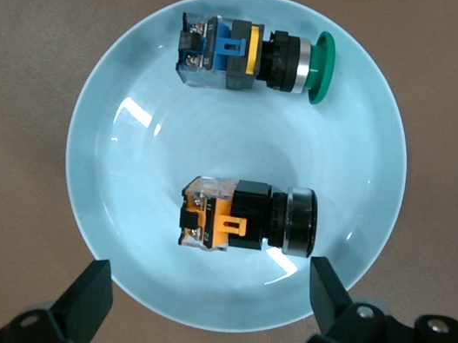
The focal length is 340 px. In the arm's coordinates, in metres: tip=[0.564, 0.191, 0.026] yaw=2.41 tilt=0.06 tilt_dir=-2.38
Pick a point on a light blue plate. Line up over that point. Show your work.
Light blue plate: pixel (135, 187)
Where the gripper would land: (216, 240)
Offset right in the image ≈ -0.048 m
Offset up in the image ≈ 0.034 m
Image right, in the arm's axes = (cos(yaw), sin(yaw)) = (cos(2.41), sin(2.41)) = (-0.744, 0.668)
Image up, in the arm's axes = (-sin(yaw), cos(yaw)) = (-0.668, -0.744)
Move = offset right × image right + offset up × image up = -0.048 × (-0.744, 0.668) + 0.034 × (-0.668, -0.744) = (0.013, -0.057) m
Goal = tip + move = (0.564, 0.191) + (0.013, -0.057) = (0.577, 0.134) m
Length of the move = √(0.013² + (-0.057)²) = 0.058 m
Lined up already (within 0.02 m)? 0.058 ≥ 0.02, so no
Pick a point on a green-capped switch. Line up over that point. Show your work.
Green-capped switch: pixel (253, 63)
Where the gripper would land: (216, 240)
Offset right in the image ≈ 0.021 m
Offset up in the image ≈ 0.098 m
Image right, in the arm's axes = (cos(yaw), sin(yaw)) = (cos(2.41), sin(2.41)) = (-0.744, 0.668)
Image up, in the arm's axes = (-sin(yaw), cos(yaw)) = (-0.668, -0.744)
Move = offset right × image right + offset up × image up = 0.021 × (-0.744, 0.668) + 0.098 × (-0.668, -0.744) = (-0.081, -0.059) m
Goal = tip + move = (0.564, 0.191) + (-0.081, -0.059) = (0.483, 0.132) m
Length of the move = √((-0.081)² + (-0.059)²) = 0.100 m
Lined up already (within 0.02 m)? 0.100 ≥ 0.02, so no
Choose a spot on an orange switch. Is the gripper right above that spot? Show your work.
Orange switch: pixel (244, 218)
Where the gripper would land: (216, 240)
Offset right in the image ≈ 0.015 m
Offset up in the image ≈ 0.023 m
Image right, in the arm's axes = (cos(yaw), sin(yaw)) = (cos(2.41), sin(2.41)) = (-0.744, 0.668)
Image up, in the arm's axes = (-sin(yaw), cos(yaw)) = (-0.668, -0.744)
Move = offset right × image right + offset up × image up = 0.015 × (-0.744, 0.668) + 0.023 × (-0.668, -0.744) = (-0.027, -0.007) m
Goal = tip + move = (0.564, 0.191) + (-0.027, -0.007) = (0.537, 0.184) m
Length of the move = √((-0.027)² + (-0.007)²) = 0.028 m
Lined up (within 0.02 m)? 0.028 ≥ 0.02, so no
